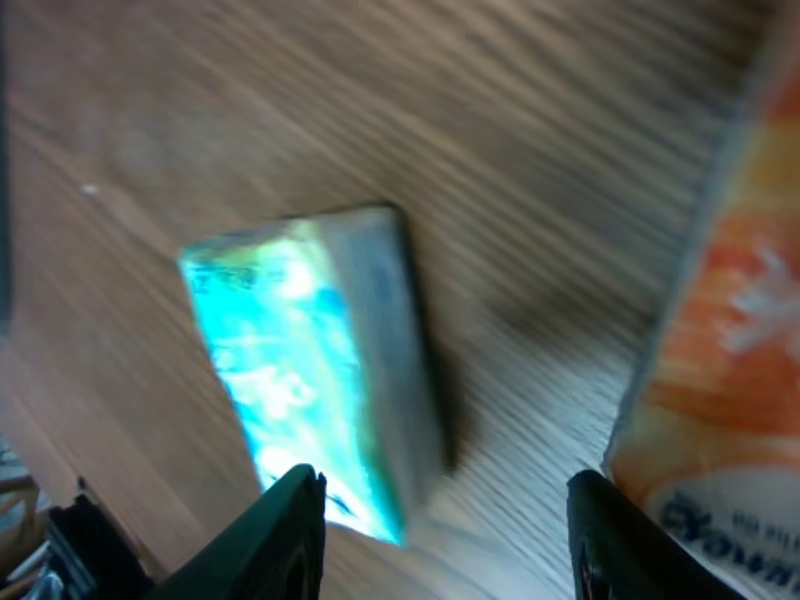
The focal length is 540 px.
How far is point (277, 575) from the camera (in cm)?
7.1
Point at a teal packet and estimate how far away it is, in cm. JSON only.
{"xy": [300, 285], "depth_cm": 11.2}
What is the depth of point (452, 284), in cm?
12.7
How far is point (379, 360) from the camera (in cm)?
11.8
